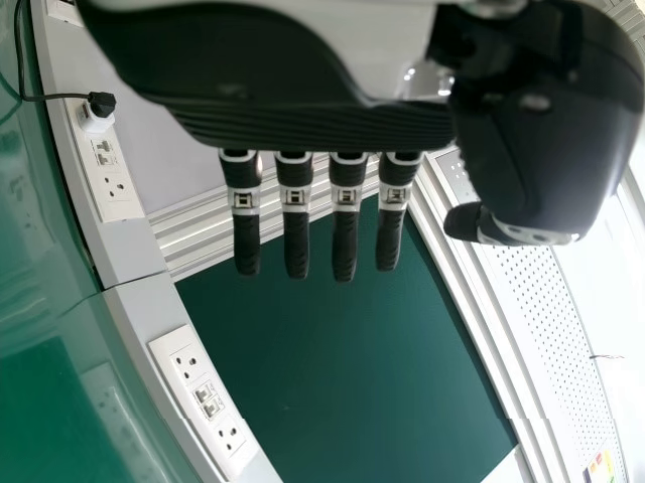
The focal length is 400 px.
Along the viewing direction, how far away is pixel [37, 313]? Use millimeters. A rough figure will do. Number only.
314
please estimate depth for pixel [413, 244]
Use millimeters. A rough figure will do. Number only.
705
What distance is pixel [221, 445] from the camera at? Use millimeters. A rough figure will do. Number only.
386
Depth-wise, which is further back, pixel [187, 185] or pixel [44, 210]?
pixel [187, 185]
